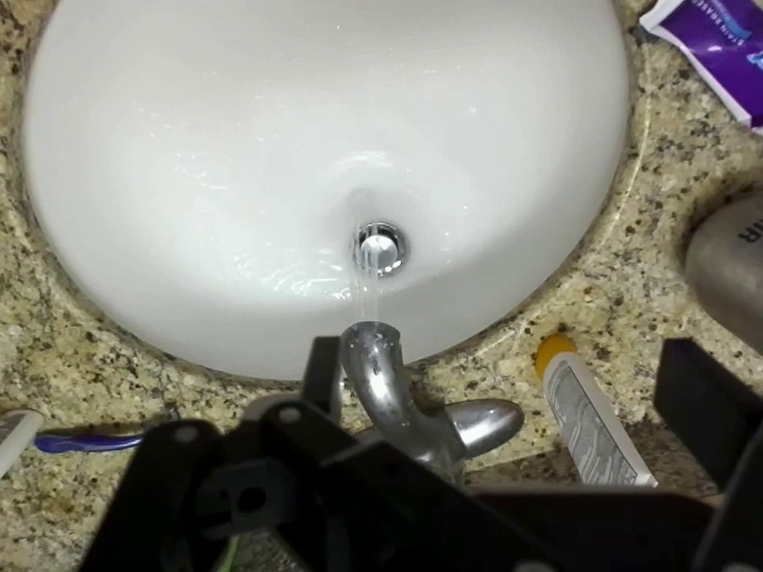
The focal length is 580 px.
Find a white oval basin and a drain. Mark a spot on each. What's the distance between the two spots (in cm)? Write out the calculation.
White oval basin: at (230, 114), depth ~ 37.5 cm
Drain: at (381, 245), depth ~ 41.3 cm
Gap across the image ~ 12.7 cm
Depth gap = 41.3 - 37.5 = 3.8 cm
Straight-line distance = sqrt(gap across the image**2 + depth gap**2) = sqrt(12.7**2 + 3.8**2) = 13.3 cm
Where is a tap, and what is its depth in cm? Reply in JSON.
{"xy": [448, 434], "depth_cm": 42.6}
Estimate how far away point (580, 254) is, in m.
0.410
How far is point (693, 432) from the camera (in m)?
0.141
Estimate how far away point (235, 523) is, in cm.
11.3
